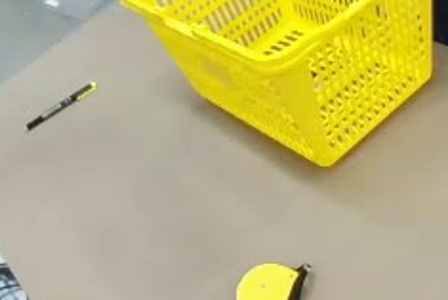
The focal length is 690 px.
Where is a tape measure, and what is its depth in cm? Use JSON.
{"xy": [269, 295], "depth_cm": 64.4}
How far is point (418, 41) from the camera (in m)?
0.774
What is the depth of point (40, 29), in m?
3.484
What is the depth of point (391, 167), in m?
0.754
